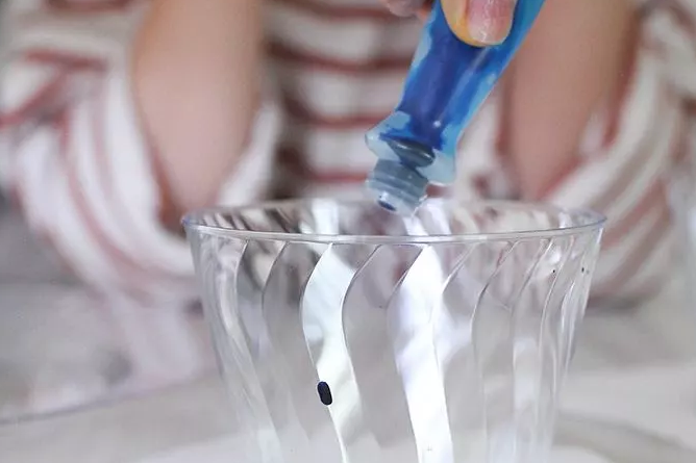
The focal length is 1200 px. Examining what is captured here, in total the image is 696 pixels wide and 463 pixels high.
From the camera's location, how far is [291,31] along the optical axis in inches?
25.2

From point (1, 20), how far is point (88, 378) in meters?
0.40

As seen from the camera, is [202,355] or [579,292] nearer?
[579,292]

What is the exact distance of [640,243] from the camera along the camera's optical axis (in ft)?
1.84

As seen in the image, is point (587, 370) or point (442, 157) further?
point (587, 370)

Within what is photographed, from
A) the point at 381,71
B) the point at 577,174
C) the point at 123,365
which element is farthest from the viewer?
the point at 381,71

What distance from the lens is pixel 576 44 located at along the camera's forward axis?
57 centimetres

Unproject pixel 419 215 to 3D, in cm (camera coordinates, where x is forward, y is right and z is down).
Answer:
(29, 2, 0)

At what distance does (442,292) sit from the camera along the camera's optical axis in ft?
0.76

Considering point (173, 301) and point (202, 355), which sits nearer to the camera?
point (202, 355)

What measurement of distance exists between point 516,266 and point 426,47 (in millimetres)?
52

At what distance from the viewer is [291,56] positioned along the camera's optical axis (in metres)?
0.64

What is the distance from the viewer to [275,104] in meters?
0.60

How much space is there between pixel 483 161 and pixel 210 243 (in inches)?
14.3

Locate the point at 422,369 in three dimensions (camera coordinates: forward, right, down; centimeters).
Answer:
(24, 1, 3)

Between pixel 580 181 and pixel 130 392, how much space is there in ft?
0.82

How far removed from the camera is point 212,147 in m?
0.57

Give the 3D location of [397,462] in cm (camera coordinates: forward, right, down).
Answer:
(23, 1, 5)

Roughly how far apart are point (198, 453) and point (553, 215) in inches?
4.4

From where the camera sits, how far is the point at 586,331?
50 cm

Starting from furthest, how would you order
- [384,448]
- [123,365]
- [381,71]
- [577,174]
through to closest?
1. [381,71]
2. [577,174]
3. [123,365]
4. [384,448]

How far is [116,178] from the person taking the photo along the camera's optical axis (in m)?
0.57

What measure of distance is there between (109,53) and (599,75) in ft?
0.82
